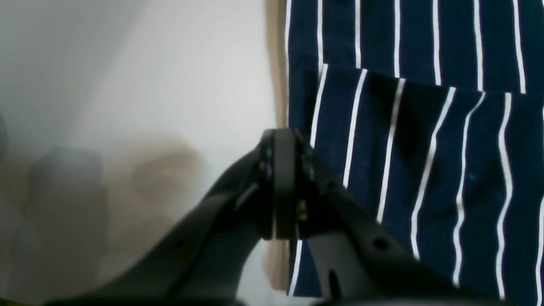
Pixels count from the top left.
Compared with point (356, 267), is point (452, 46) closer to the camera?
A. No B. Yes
A
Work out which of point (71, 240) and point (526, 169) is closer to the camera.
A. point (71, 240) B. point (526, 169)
B
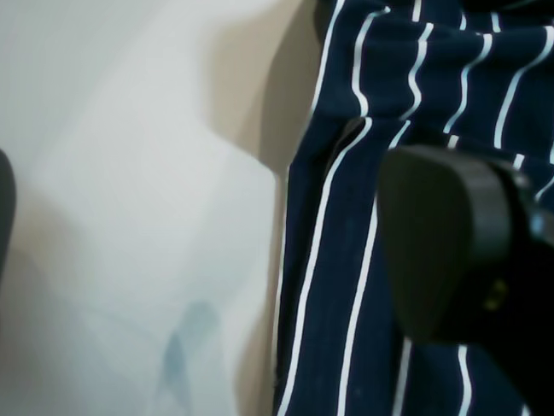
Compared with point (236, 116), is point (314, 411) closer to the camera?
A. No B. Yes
B
